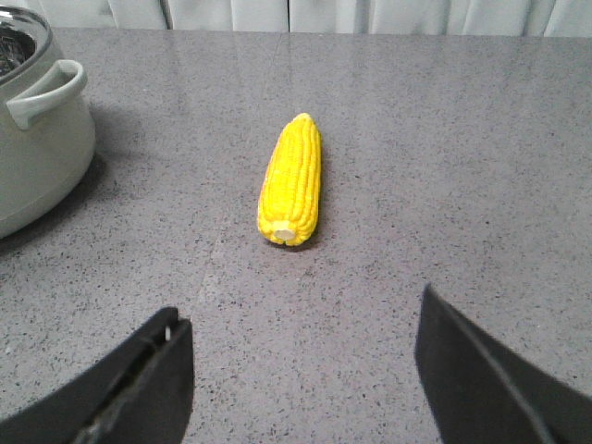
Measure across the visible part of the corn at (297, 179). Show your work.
Physical size ≈ 4.8 cm
Opposite edges: (266, 177), (320, 181)
Apparent size = √((320 - 266)² + (181 - 177)²) = 54 px
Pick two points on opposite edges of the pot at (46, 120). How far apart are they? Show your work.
Physical size ≈ 16.1 cm
Opposite edges: (47, 23), (47, 210)
Apparent size = 210 - 23 = 187 px
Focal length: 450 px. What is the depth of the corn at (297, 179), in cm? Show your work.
Depth = focal length · physical size / apparent size = 450 · 4.8 / 54 = 40.0 cm
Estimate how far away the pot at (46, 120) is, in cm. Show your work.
Depth = focal length · physical size / apparent size = 450 · 16.1 / 187 = 38.7 cm
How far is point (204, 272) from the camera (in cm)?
37.3
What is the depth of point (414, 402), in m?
0.292
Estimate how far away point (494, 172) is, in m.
0.459
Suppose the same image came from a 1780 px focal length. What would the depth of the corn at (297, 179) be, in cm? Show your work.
Depth = focal length · physical size / apparent size = 1780 · 4.8 / 54 = 158.2 cm
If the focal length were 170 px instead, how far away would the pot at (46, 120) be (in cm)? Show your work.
Depth = focal length · physical size / apparent size = 170 · 16.1 / 187 = 14.6 cm
